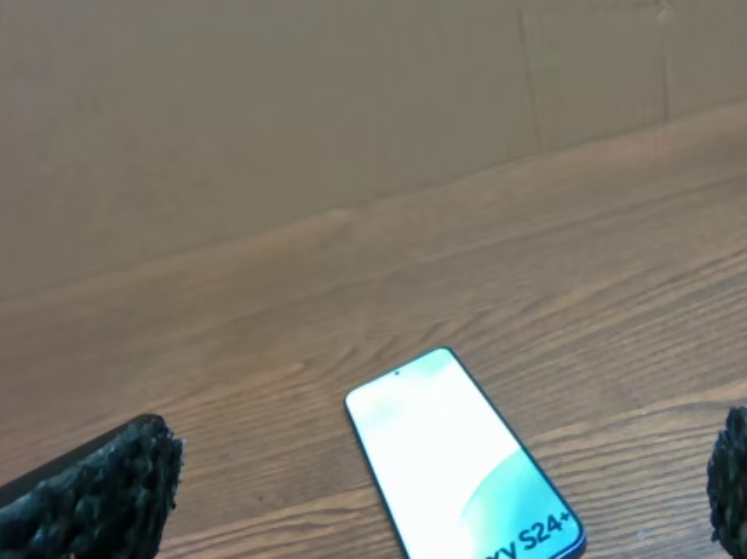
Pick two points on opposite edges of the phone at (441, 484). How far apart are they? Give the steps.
Real span ≈ 7.2 cm
Endpoints: (390, 511), (520, 445)
Span in the image = √((520 - 390)² + (511 - 445)²) = 146 px
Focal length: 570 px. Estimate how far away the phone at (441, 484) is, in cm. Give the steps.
Depth = focal length · real span / span in the image = 570 · 7.2 / 146 = 28.1 cm
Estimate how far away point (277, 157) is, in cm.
59.5
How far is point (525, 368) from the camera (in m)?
0.347
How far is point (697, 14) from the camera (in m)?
0.586
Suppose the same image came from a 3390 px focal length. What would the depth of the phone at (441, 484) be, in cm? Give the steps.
Depth = focal length · real span / span in the image = 3390 · 7.2 / 146 = 167.2 cm
